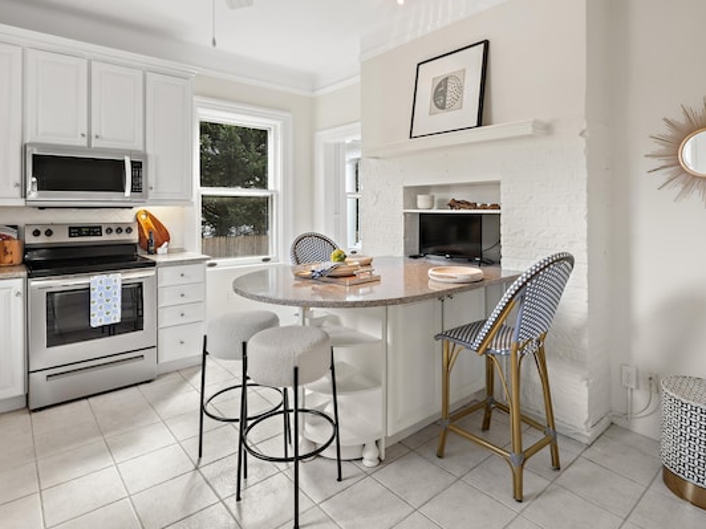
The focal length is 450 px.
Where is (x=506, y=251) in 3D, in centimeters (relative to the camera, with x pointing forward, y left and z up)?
(290, -100, 9)

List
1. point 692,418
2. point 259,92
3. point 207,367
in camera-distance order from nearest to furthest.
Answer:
point 692,418
point 207,367
point 259,92

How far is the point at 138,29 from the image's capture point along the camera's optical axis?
374 centimetres

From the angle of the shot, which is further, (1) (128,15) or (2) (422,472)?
(1) (128,15)

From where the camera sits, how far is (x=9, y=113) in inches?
121

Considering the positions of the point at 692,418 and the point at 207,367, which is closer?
the point at 692,418

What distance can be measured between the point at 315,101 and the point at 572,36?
3032 mm

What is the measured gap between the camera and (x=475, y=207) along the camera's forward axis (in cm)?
320

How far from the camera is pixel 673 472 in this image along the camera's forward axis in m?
2.08

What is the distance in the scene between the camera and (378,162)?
3772mm

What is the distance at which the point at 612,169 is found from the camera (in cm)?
264

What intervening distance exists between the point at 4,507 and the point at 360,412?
1.64 meters

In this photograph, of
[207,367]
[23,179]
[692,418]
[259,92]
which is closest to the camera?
[692,418]

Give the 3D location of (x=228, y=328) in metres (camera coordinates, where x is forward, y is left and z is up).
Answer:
(2.24, 0.61, -0.31)

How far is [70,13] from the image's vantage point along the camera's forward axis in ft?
11.4

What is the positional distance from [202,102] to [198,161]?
0.53m

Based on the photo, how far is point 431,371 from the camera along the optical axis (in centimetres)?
254

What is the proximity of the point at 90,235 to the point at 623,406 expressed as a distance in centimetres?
399

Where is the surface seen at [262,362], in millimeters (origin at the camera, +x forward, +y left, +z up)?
(1841, 367, -398)

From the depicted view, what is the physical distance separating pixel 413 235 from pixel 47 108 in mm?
2808

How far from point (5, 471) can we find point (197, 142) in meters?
2.88

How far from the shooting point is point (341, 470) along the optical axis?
7.37ft
